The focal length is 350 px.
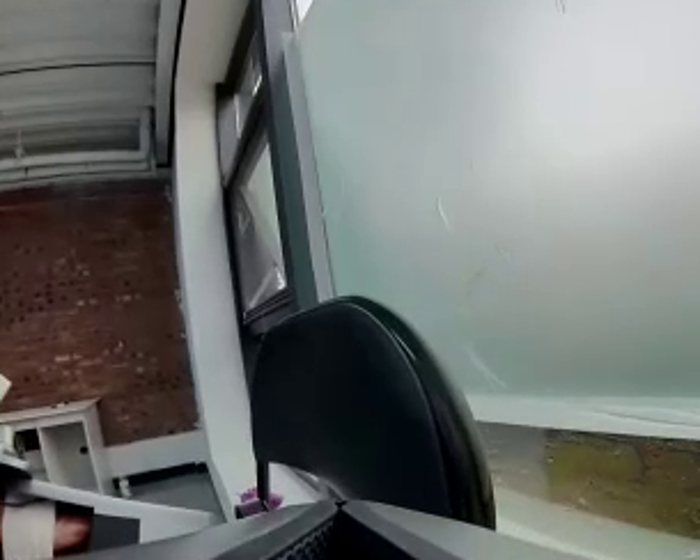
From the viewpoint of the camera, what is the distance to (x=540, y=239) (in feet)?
1.438

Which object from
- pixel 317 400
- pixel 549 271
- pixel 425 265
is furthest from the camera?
pixel 425 265

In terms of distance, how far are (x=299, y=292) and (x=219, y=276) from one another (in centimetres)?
94.8

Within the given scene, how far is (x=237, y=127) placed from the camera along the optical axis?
1904 mm

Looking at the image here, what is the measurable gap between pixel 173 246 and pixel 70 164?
38.74 inches

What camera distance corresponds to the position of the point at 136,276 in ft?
7.965

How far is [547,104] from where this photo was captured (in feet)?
1.347

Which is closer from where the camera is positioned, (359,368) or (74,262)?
(359,368)

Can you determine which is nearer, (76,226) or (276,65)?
(276,65)

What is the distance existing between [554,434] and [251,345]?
4.909 feet

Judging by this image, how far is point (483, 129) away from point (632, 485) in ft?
1.814

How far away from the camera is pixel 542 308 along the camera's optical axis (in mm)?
439

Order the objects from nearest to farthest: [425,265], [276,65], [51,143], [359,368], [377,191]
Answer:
[359,368], [425,265], [377,191], [276,65], [51,143]

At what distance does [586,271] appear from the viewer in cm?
38.3

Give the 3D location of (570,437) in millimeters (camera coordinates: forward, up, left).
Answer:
(427, -221, -326)

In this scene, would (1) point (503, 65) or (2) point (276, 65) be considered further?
(2) point (276, 65)

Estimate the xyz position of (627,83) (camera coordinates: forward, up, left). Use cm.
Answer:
(31.6, 23.3, -30.9)

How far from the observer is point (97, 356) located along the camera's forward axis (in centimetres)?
217.3

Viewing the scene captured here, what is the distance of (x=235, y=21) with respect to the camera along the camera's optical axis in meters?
1.509

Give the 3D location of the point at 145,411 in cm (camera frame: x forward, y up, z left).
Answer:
(224.8, -94.6, 153.4)

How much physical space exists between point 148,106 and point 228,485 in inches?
99.84

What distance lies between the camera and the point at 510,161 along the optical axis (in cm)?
47.0

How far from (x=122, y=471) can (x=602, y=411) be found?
2.878 meters
